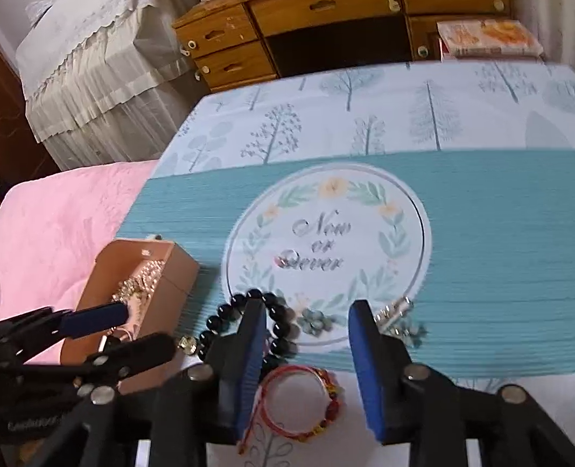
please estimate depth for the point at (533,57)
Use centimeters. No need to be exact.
52

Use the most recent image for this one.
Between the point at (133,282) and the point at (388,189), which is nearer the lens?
point at (388,189)

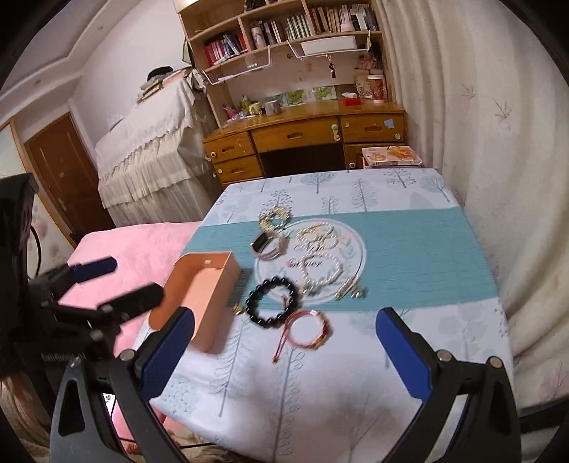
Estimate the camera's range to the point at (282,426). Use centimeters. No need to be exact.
20

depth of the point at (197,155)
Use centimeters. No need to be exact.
128

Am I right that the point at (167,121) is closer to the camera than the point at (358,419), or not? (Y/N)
N

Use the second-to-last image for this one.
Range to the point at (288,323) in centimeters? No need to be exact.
27

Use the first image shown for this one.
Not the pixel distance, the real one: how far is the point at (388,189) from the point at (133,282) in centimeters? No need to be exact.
30

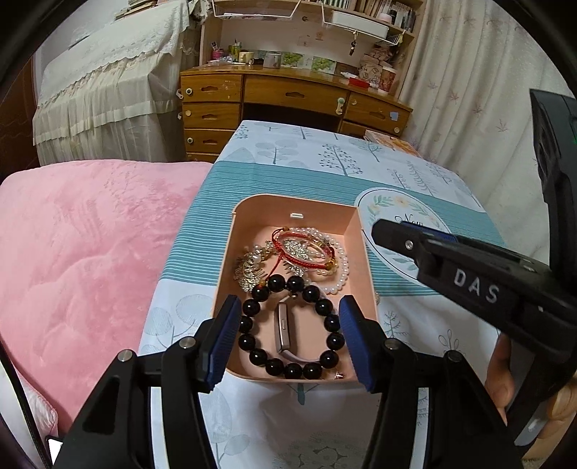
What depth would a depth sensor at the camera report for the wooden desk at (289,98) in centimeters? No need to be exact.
88

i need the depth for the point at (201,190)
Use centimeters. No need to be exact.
30

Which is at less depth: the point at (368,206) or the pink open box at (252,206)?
pink open box at (252,206)

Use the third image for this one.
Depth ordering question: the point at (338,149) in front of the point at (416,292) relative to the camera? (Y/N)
N

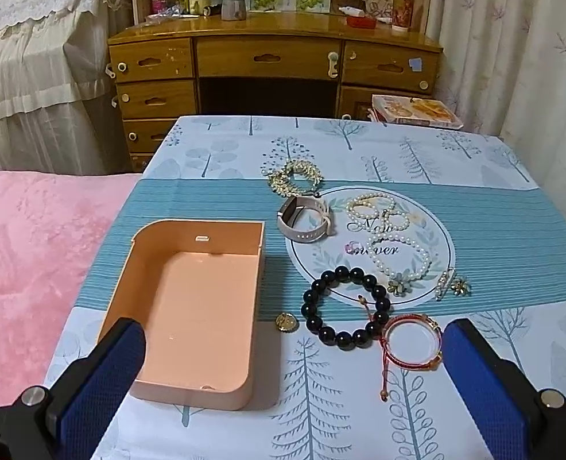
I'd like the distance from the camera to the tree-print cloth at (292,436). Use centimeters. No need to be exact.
24

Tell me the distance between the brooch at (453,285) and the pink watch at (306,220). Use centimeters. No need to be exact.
19

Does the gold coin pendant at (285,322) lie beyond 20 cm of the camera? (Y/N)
Y

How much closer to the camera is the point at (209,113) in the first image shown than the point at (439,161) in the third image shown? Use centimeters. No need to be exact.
19

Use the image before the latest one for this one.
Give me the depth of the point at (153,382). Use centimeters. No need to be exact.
6

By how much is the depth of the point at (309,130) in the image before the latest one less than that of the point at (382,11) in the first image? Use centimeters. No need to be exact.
31

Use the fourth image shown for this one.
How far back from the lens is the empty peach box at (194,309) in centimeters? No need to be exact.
33

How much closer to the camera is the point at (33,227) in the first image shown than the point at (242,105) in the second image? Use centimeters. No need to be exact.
43

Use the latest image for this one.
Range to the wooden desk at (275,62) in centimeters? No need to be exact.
108

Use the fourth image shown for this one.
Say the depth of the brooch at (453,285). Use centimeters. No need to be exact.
35

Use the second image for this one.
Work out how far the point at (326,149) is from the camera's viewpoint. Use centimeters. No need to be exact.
110

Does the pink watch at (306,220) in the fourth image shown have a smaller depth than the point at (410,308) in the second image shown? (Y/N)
N

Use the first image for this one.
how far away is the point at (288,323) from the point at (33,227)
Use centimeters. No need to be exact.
114

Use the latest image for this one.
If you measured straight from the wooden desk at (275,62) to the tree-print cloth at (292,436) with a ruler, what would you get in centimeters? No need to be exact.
110

